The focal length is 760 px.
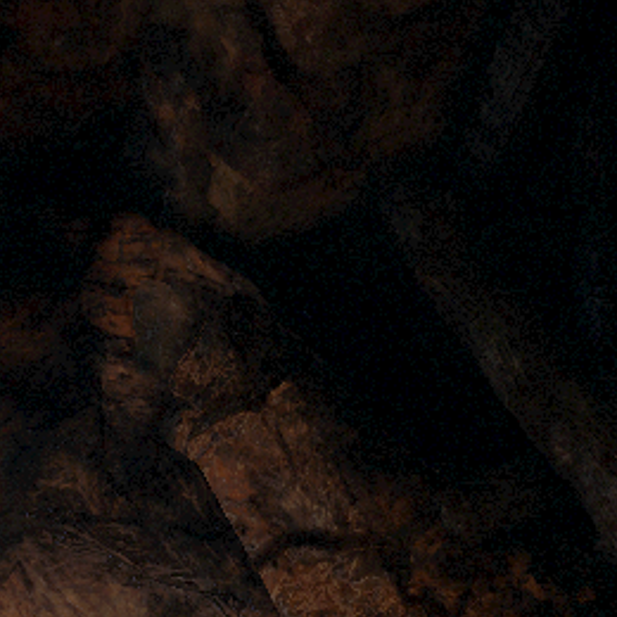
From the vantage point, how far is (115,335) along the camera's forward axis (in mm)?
4335

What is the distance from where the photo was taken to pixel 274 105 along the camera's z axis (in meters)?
3.05

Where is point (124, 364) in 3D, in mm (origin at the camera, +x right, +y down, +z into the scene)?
(-1034, 332, 4401)

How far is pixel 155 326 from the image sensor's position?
164 inches

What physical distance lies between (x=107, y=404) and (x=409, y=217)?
2.32 metres

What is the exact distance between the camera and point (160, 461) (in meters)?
4.68

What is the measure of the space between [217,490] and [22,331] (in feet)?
4.84

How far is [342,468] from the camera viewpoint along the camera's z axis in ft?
10.6

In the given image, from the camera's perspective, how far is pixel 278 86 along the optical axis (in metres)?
3.01

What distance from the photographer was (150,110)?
3.45 metres

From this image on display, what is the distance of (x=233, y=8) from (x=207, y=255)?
3.63 ft

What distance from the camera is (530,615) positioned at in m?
2.63

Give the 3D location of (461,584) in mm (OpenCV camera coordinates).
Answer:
(579, 1041, 2756)

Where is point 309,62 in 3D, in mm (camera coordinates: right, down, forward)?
(15, -927, 2962)

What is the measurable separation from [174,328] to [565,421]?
222 cm

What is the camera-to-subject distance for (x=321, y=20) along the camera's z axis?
2880mm
